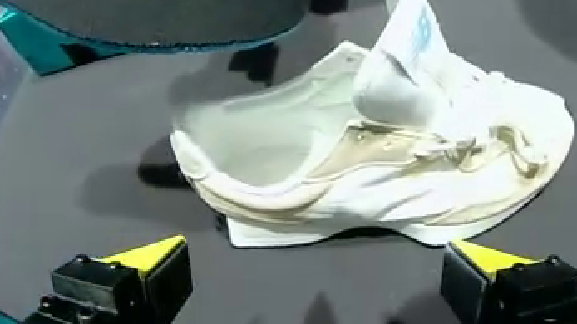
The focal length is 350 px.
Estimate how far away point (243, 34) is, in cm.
15.5
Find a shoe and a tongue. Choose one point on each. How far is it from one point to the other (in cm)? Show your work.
Shoe: at (423, 145), depth ≈ 18.8 cm
Tongue: at (401, 77), depth ≈ 15.3 cm
Difference in the image plane ≈ 3.8 cm
Depth difference = 18.8 − 15.3 = 3.5 cm
Straight-line distance = √(difference in the image plane² + depth difference²) = √(3.8² + 3.5²) = 5.2 cm
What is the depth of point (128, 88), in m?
0.400
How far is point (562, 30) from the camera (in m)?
0.343
